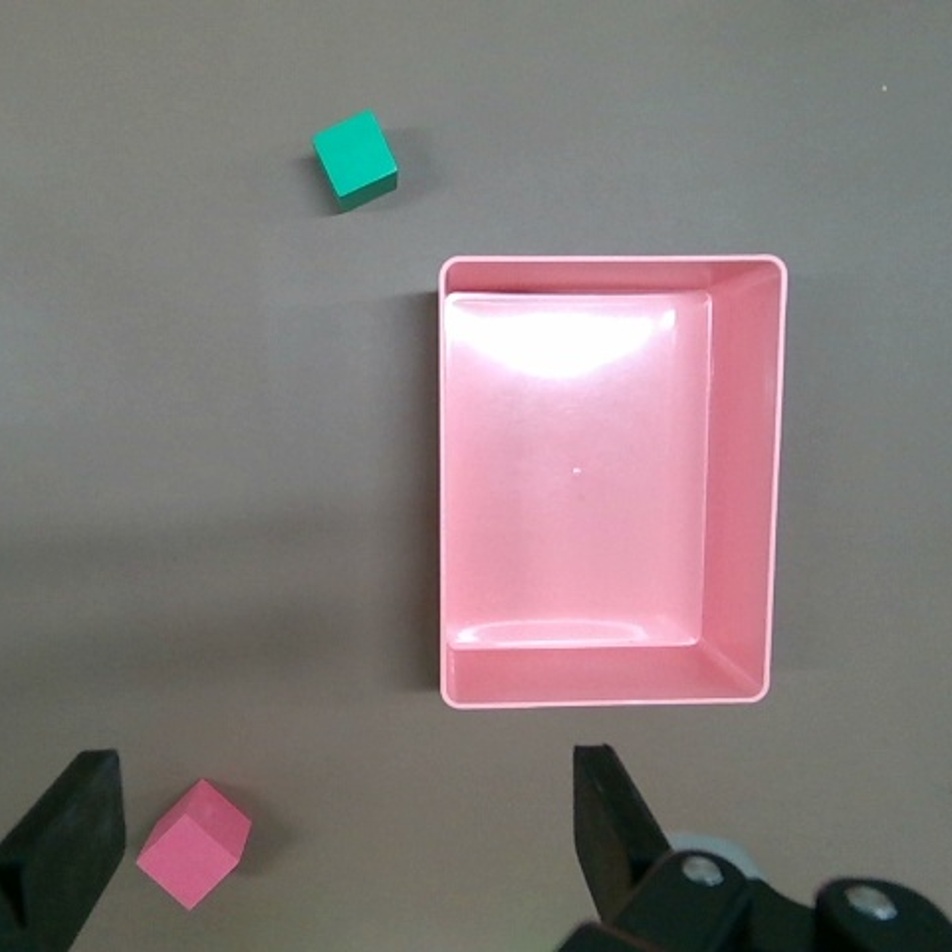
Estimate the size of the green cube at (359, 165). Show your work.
True size ≈ 5.8 cm
Opposite edges: (341, 123), (374, 198)
Size in pixels = √((374 − 341)² + (198 − 123)²) = 82 px
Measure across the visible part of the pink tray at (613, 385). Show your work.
True size ≈ 25.3 cm
Opposite edges: (443, 481), (776, 481)
Size in pixels = 776 − 443 = 333 px
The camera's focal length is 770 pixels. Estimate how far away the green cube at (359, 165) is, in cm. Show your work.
Depth = focal length × true size / size in pixels = 770 × 5.8 / 82 = 54.5 cm
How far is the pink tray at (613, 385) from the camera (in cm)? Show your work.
Depth = focal length × true size / size in pixels = 770 × 25.3 / 333 = 58.5 cm
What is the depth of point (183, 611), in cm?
65.4
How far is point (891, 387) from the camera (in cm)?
63.6
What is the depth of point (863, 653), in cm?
66.3
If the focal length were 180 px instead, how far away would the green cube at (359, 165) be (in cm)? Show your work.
Depth = focal length × true size / size in pixels = 180 × 5.8 / 82 = 12.7 cm
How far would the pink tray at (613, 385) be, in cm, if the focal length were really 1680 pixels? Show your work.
Depth = focal length × true size / size in pixels = 1680 × 25.3 / 333 = 127.6 cm
